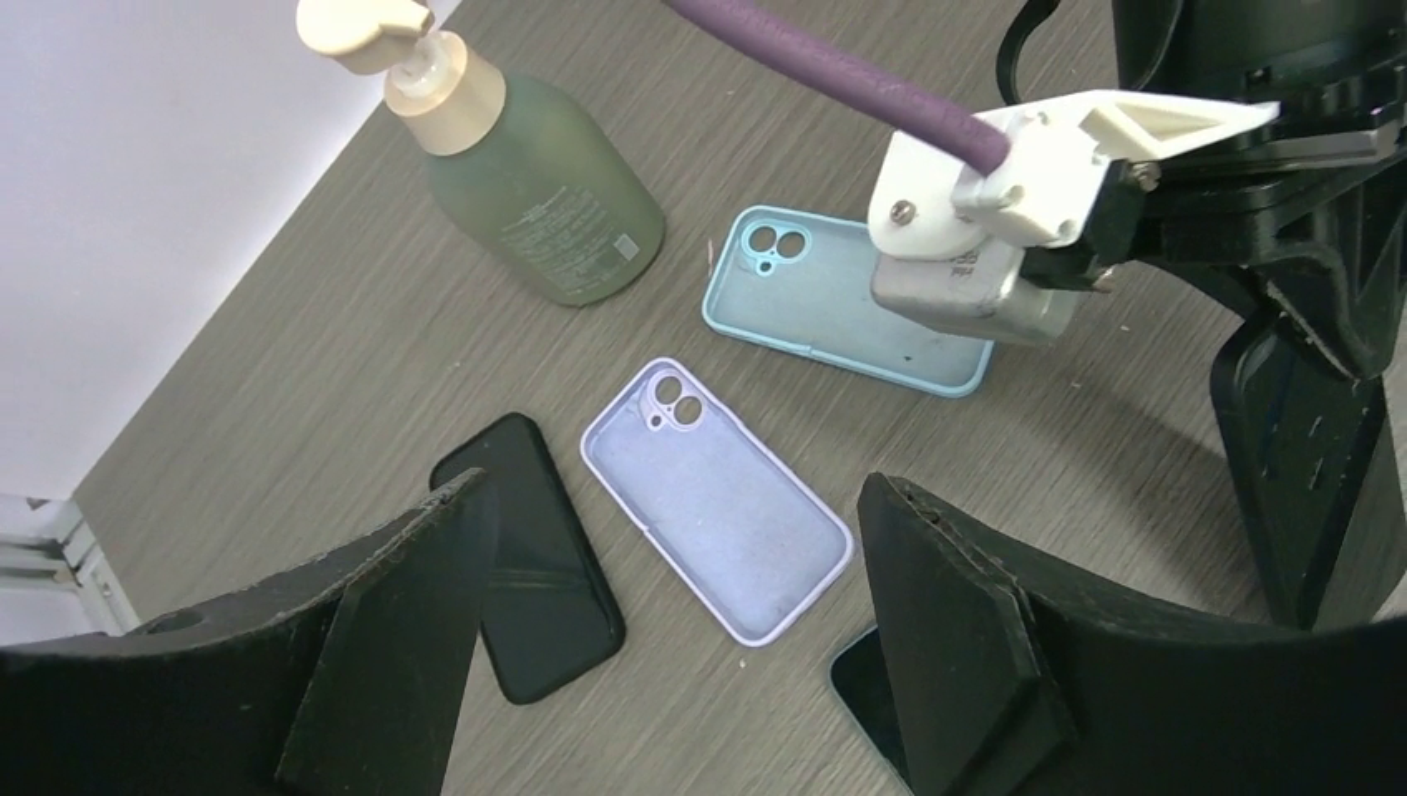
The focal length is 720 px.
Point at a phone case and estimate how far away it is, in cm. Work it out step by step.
Position in the image: (745, 531)
Edges: (612, 403), (811, 603)
Apparent size = sqrt((811 - 612)^2 + (603 - 403)^2) = 282 px
Physical size ≈ 15.3 cm
Distance = focal length * physical size / apparent size = 720 * 15.3 / 282 = 39.1 cm
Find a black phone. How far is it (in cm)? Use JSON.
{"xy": [550, 621], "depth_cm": 37.4}
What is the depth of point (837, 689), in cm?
32.1
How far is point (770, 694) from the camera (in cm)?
33.6
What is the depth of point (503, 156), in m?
0.316
